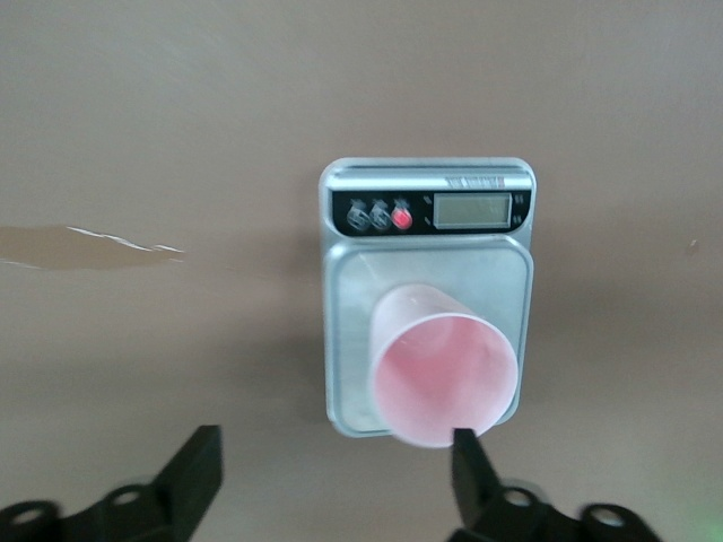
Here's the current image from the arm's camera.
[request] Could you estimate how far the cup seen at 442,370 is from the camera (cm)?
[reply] approximately 31.1 cm
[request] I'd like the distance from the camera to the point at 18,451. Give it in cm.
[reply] approximately 33.6 cm
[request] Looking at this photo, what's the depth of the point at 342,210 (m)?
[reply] approximately 0.286 m
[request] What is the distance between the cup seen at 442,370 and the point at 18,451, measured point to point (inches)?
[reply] approximately 13.0 in
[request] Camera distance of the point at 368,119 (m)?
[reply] approximately 0.294 m
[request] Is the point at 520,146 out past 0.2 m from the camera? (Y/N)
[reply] Y
